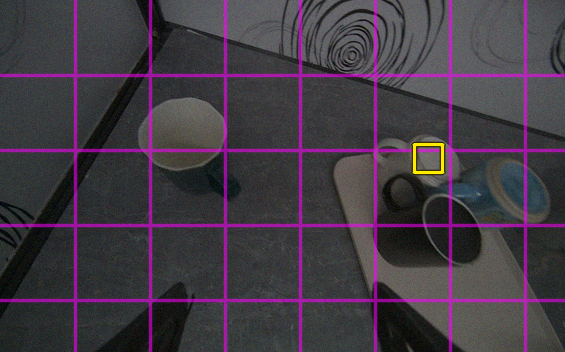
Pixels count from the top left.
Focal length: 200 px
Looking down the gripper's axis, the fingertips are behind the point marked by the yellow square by 20cm.
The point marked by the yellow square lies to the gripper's right.
